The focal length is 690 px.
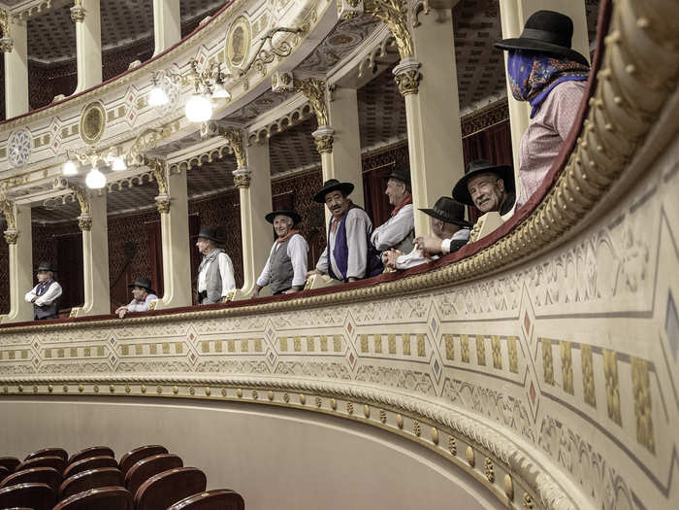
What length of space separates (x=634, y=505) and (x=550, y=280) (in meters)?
0.85

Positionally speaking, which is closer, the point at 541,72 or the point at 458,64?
the point at 541,72

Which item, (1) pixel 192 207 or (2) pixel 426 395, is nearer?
(2) pixel 426 395

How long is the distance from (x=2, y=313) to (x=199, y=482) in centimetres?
1352

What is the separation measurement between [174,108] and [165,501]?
709 centimetres

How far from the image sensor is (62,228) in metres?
17.0

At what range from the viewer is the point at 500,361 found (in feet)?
9.64

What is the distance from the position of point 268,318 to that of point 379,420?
2.41m

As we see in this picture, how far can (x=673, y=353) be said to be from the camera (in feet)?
3.63

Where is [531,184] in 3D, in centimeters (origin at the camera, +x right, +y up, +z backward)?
(73, 27, -264)

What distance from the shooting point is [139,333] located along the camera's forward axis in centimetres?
963

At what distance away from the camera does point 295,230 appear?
7844mm

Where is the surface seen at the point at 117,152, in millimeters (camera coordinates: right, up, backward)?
(-3637, 1687, -11383)

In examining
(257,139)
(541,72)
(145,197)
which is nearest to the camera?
(541,72)

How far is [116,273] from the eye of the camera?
16.5m

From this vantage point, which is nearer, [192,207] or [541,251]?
[541,251]

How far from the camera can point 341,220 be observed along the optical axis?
6273 millimetres

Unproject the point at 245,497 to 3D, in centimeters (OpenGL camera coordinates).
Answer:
(-99, -256, -732)

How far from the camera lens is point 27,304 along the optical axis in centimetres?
1345

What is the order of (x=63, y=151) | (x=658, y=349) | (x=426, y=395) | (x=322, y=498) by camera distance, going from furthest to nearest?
(x=63, y=151), (x=322, y=498), (x=426, y=395), (x=658, y=349)

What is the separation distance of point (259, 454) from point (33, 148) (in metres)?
8.49

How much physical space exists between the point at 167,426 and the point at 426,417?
5.75 m

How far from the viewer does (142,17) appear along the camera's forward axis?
15.4 m
